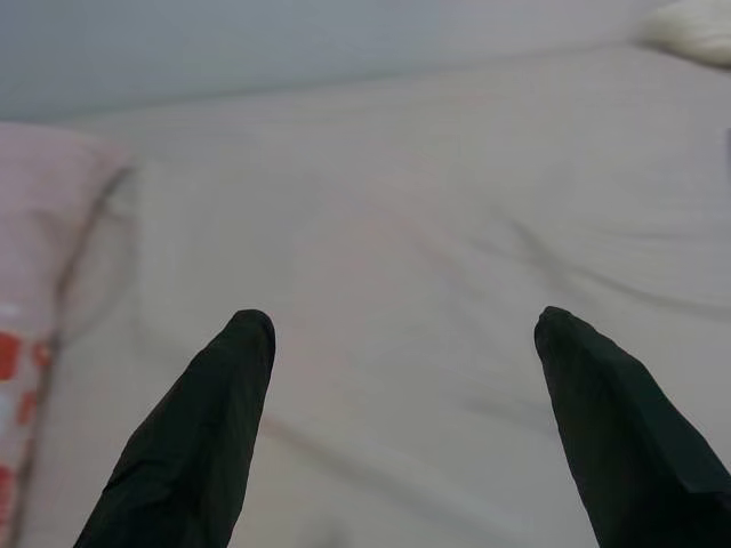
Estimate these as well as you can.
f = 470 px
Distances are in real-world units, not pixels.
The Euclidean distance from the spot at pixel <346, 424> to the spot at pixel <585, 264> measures 24.3 centimetres.
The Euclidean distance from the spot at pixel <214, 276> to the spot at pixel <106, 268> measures 11.8 centimetres.
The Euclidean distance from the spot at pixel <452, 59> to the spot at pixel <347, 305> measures 64.1 centimetres.
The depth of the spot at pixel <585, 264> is 39.5 centimetres.
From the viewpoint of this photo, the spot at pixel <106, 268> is 45.3 centimetres away.
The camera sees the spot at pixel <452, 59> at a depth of 84.0 centimetres.
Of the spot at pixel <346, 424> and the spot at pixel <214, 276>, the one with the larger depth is the spot at pixel <214, 276>.
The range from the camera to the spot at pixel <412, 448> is 27.8 centimetres.
